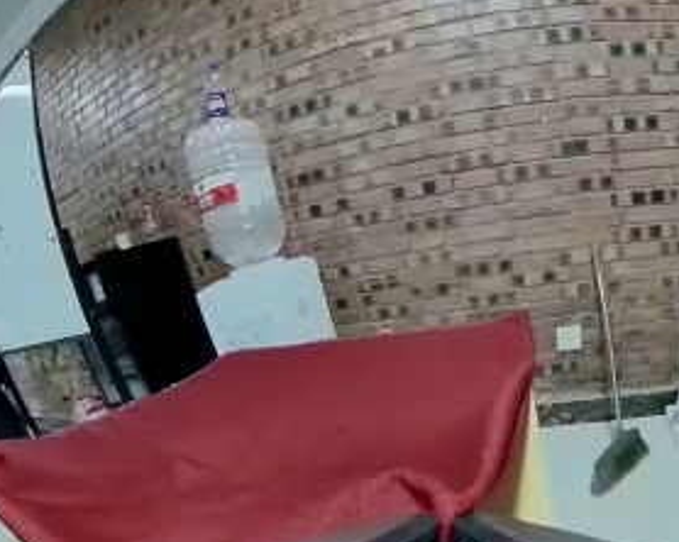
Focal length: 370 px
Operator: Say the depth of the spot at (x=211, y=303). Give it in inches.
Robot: 46.9 inches
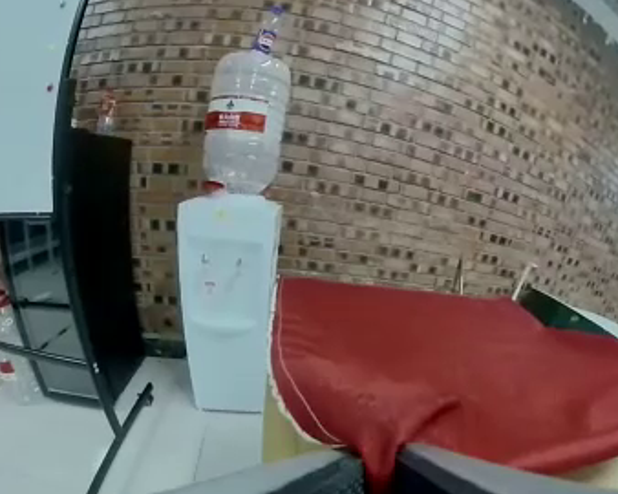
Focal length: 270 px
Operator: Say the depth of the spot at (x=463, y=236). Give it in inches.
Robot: 51.7 inches
